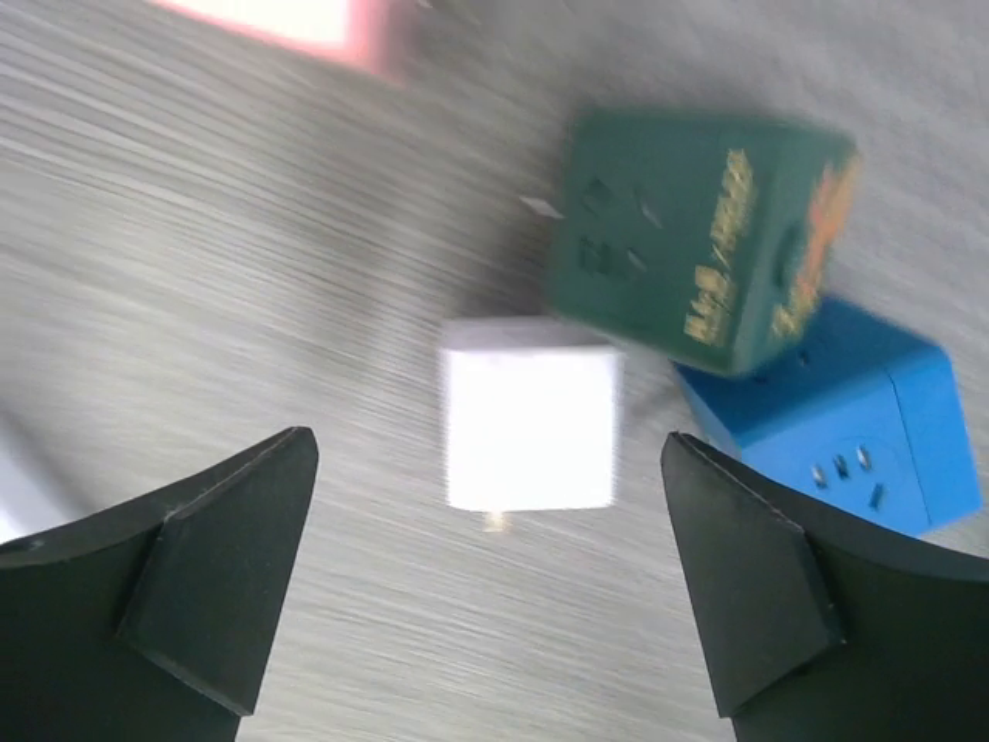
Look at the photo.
**Question:** Give the pixel coordinates of the blue cube socket. If something is missing from the image, reply 'unknown'.
**Answer:** (842, 425)

**Question:** Give a pixel on the dark green cube socket, and its distance along the optical axis in centimeters. If something is missing from the image, reply 'unknown'.
**Answer:** (696, 248), 13.6 centimetres

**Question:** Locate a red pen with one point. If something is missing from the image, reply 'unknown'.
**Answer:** unknown

